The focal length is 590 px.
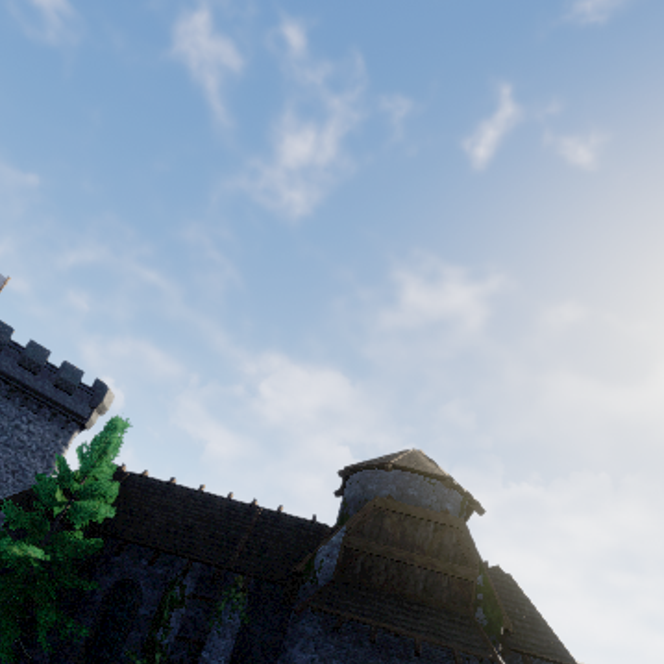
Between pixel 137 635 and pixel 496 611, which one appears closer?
pixel 496 611

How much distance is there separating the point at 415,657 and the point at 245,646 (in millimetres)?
6272

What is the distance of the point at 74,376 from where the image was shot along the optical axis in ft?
130

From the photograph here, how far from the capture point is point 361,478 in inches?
970

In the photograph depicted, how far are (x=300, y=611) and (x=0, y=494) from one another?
26819mm

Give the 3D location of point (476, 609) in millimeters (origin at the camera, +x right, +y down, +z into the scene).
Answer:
(4524, 8824, 17610)

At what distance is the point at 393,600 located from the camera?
17565 mm

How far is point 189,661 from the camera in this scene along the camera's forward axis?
18967mm

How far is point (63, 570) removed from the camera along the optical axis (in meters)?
18.6

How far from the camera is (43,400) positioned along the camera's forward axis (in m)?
38.1

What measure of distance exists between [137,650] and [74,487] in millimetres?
6118

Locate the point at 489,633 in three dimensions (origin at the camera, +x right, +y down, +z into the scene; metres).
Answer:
(4.84, 9.39, 17.19)

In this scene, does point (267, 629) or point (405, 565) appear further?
point (267, 629)

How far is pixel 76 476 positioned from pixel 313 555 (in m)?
9.29

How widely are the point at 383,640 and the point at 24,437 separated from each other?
29349 millimetres

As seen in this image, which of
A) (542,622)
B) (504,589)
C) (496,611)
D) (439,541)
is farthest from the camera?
(504,589)

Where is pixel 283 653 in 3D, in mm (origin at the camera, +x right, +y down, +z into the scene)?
(-1440, 9825, 16602)

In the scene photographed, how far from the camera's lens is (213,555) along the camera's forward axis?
20.9 metres

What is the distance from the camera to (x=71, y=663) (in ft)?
61.7

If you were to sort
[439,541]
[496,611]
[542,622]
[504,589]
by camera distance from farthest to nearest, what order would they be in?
[504,589] → [542,622] → [439,541] → [496,611]

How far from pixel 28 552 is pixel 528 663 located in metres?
16.5

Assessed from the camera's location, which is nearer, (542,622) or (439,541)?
(439,541)

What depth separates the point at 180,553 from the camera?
67.8 feet
